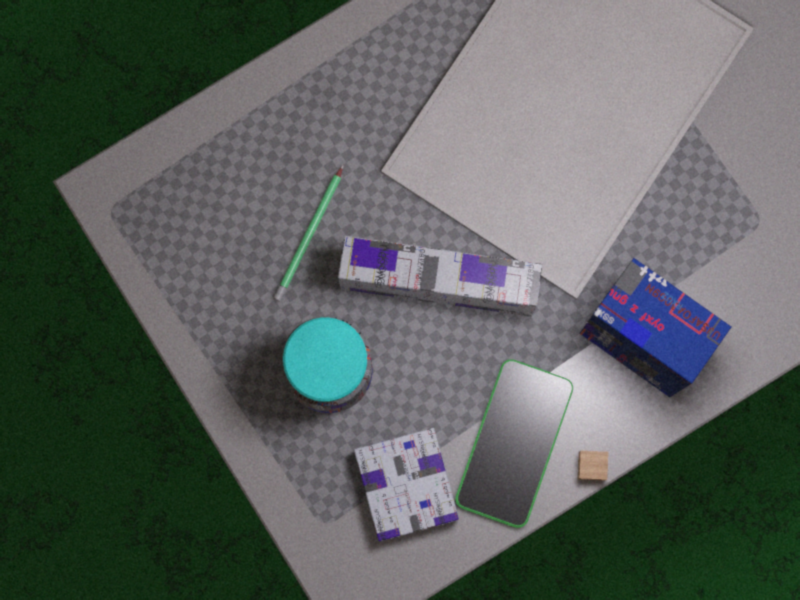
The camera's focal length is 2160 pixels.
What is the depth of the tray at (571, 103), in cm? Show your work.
True size ≈ 21.3 cm
Endpoints: (471, 37), (664, 164)
Size in pixels = √((664 − 471)² + (164 − 37)²) = 231 px
Distance = focal length × true size ÷ size in pixels = 2160 × 21.3 ÷ 231 = 199.2 cm
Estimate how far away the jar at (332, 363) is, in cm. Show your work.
True size ≈ 7.7 cm
Endpoints: (282, 373), (370, 356)
Size in pixels = √((370 − 282)² + (373 − 356)²) = 90 px
Distance = focal length × true size ÷ size in pixels = 2160 × 7.7 ÷ 90 = 184.8 cm
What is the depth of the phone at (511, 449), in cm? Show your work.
True size ≈ 14.2 cm
Endpoints: (488, 517), (540, 369)
Size in pixels = √((540 − 488)² + (517 − 369)²) = 157 px
Distance = focal length × true size ÷ size in pixels = 2160 × 14.2 ÷ 157 = 195.4 cm
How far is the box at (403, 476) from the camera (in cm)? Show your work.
True size ≈ 8.3 cm
Endpoints: (394, 439), (418, 530)
Size in pixels = √((418 − 394)² + (530 − 439)²) = 94 px
Distance = focal length × true size ÷ size in pixels = 2160 × 8.3 ÷ 94 = 190.7 cm
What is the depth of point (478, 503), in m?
1.945
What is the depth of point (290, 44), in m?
2.005
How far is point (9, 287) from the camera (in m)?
2.776
